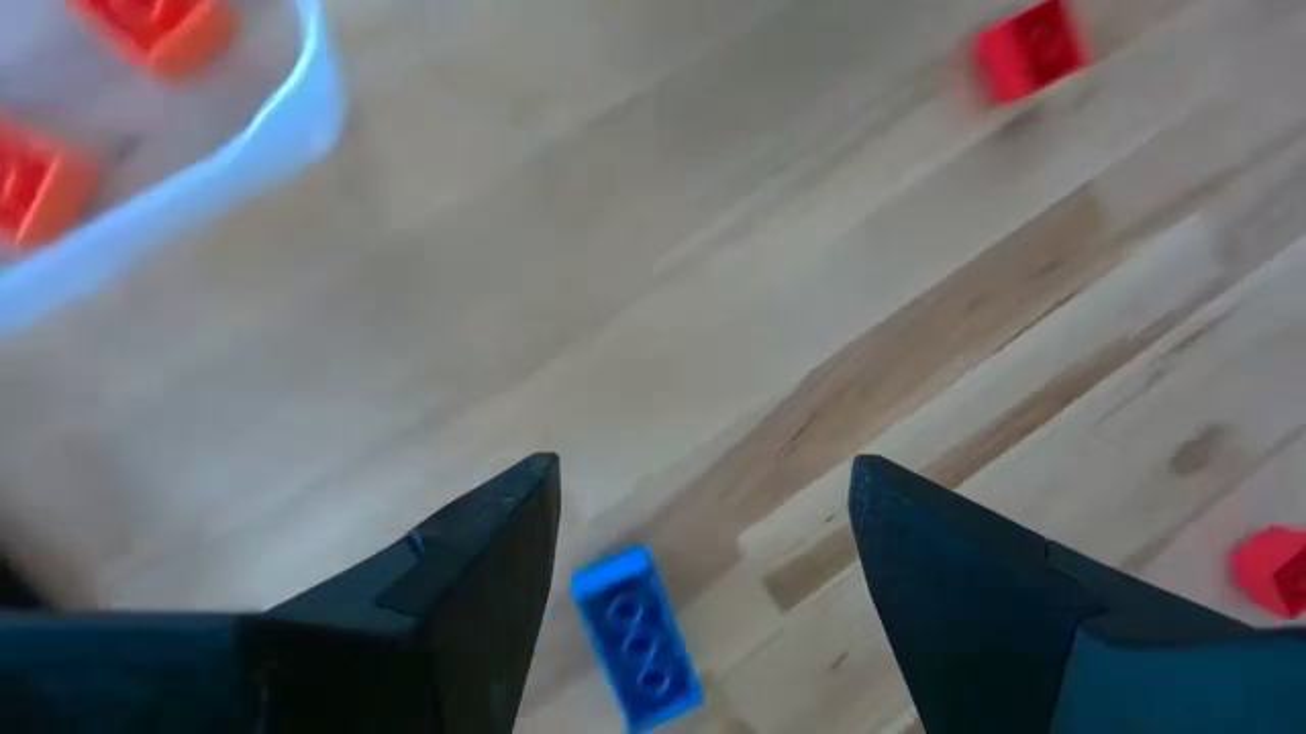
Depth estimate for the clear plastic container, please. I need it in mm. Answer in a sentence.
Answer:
The clear plastic container appears at a camera distance of 227 mm.
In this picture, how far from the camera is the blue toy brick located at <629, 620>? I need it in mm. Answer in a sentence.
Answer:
From where the picture was taken, the blue toy brick located at <629, 620> is about 255 mm away.
